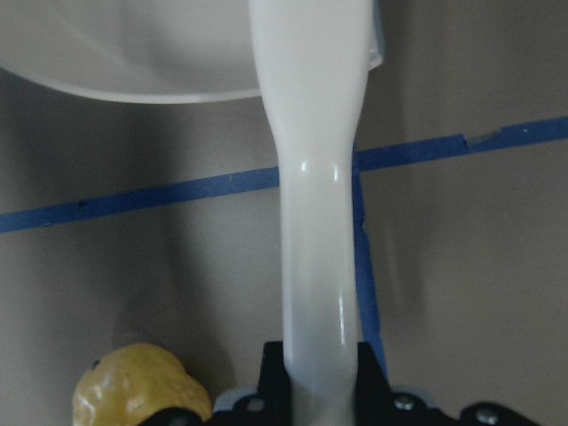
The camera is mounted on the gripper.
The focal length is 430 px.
| the point at (x=230, y=325) camera distance | 0.230 m. |
| measured depth of the point at (x=62, y=236) | 0.228 m. |
| 3D dist the point at (x=207, y=381) to the point at (x=62, y=236) | 0.112 m. |
| lens-to-point at (x=9, y=343) distance | 0.247 m. |
| range to the point at (x=240, y=33) | 0.184 m. |
| depth reading for the point at (x=552, y=274) | 0.206 m. |
| the point at (x=563, y=76) depth value | 0.185 m. |
| direct distance the point at (x=230, y=325)–the point at (x=9, y=343) | 0.132 m. |
